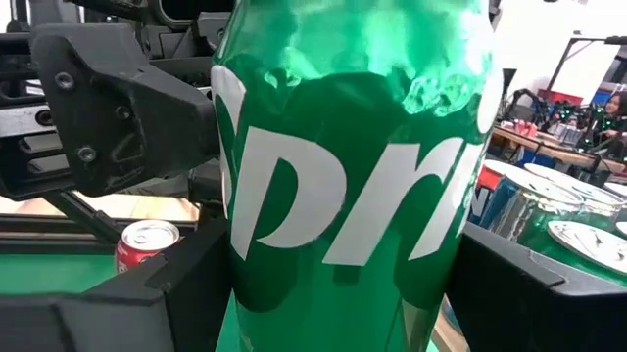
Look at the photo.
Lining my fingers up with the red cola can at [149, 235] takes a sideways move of 181 mm left.
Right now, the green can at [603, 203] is 239 mm from the gripper tips.
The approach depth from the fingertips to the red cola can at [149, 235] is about 191 mm.
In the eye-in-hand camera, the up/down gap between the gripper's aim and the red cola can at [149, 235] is 122 mm down.
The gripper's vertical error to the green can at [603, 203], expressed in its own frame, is 48 mm down.
